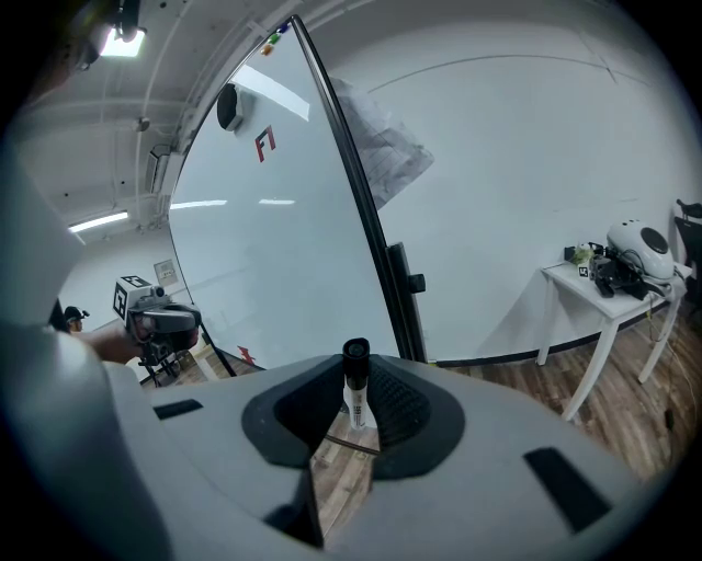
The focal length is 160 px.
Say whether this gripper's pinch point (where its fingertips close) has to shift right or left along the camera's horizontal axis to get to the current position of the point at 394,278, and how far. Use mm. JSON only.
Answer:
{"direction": "right", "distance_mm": 58}

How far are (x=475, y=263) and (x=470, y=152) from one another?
22.99 inches

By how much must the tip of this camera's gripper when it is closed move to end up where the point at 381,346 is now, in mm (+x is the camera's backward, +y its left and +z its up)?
(-156, -52, -64)

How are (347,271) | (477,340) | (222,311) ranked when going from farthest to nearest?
(477,340), (222,311), (347,271)

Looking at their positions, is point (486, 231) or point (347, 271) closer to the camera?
point (347, 271)

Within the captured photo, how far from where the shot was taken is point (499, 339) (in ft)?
2.913

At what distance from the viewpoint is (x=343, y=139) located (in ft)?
0.597

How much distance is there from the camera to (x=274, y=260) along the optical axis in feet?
1.007

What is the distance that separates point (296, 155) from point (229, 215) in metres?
0.247

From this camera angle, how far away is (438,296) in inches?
37.85

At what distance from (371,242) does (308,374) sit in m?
0.173

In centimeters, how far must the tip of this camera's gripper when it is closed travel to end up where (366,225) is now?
15.9

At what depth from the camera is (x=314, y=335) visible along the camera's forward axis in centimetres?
32.9

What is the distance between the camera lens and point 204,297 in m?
0.621

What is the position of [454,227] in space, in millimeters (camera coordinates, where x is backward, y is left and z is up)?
(-787, -536, 265)

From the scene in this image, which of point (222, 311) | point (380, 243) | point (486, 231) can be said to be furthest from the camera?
point (486, 231)

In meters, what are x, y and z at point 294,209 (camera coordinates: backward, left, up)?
(-0.251, 0.097, 0.110)

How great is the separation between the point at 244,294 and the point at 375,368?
1.475ft

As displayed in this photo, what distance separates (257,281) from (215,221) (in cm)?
23.6

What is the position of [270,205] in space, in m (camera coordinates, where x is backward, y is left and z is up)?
(-0.270, 0.153, 0.131)

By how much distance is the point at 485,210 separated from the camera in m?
0.682

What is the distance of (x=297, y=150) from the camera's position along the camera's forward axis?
8.45 inches

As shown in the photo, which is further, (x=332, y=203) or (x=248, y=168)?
(x=248, y=168)

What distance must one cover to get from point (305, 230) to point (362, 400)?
0.239m

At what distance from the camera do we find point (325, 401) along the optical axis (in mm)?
82

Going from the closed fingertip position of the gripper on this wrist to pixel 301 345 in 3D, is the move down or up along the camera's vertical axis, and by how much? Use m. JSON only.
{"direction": "down", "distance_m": 0.109}

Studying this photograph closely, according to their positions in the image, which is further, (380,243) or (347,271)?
(347,271)
